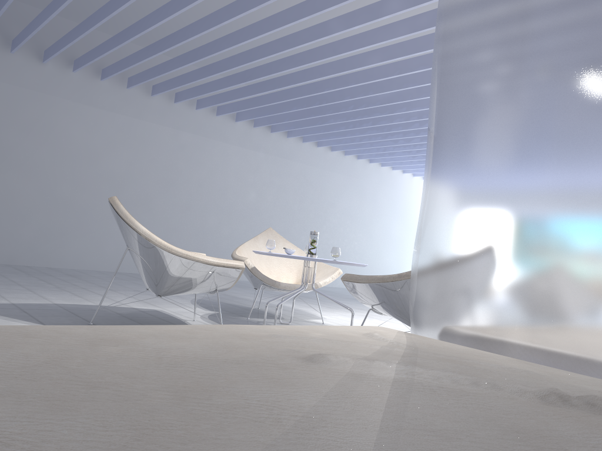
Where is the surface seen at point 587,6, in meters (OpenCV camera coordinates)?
(0.66, -0.51, 1.21)

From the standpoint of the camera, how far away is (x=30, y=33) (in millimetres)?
5370

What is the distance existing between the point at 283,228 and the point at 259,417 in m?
8.33

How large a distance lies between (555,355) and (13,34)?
266 inches

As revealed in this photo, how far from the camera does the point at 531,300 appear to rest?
3.99 feet

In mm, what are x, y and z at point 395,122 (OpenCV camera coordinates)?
(1281, -1392, 7035)

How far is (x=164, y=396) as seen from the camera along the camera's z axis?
0.53 meters

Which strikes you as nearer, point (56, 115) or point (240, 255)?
point (240, 255)

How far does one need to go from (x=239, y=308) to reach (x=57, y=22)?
4407 mm

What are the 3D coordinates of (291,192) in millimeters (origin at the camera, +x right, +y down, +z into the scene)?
(-166, -558, 8911)

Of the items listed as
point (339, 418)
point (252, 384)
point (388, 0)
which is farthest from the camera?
point (388, 0)

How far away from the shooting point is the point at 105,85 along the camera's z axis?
6.80m

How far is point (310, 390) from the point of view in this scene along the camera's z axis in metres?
0.60

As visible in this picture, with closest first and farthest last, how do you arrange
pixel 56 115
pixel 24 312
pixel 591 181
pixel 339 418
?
pixel 339 418 → pixel 591 181 → pixel 24 312 → pixel 56 115

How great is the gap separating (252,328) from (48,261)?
20.3 ft

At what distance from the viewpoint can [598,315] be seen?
112 cm

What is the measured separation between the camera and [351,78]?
5.76m

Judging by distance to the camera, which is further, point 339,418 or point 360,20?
point 360,20

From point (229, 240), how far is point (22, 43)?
383cm

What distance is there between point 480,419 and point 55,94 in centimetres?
690

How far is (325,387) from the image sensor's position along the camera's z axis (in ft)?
2.04

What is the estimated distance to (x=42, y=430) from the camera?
1.32 ft

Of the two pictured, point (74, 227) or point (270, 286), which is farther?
point (74, 227)
